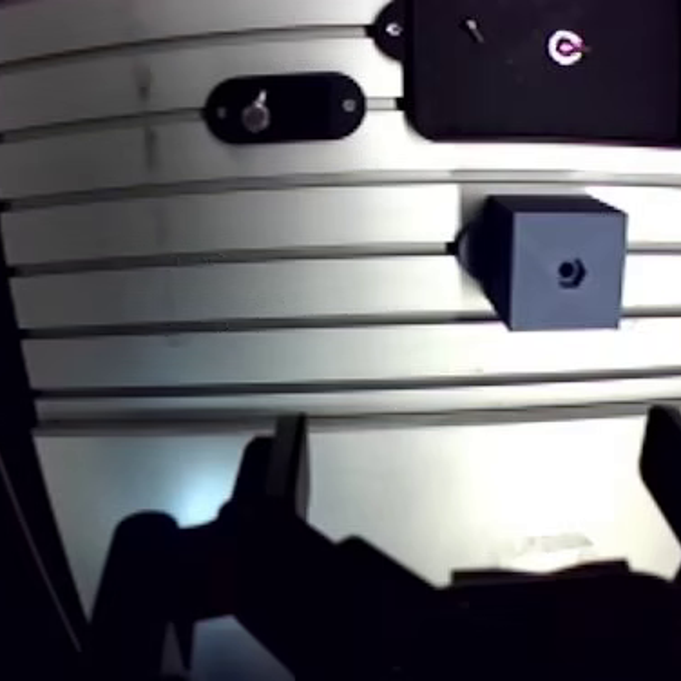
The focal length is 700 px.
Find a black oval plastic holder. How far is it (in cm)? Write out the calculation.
Pixel: (316, 111)
Edge pixels: (201, 112), (366, 104)
Apparent span = √((366 − 201)² + (112 − 104)²) = 165 px
True span ≈ 10.6 cm
Distance = focal length × true span / apparent span = 700 × 10.6 / 165 = 45.0 cm
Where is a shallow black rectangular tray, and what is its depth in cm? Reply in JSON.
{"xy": [627, 102], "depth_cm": 43.2}
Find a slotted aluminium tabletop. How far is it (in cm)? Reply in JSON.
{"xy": [229, 218], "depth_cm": 46.1}
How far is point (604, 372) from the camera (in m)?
0.510
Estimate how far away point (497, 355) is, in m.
0.500
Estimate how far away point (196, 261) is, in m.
0.474
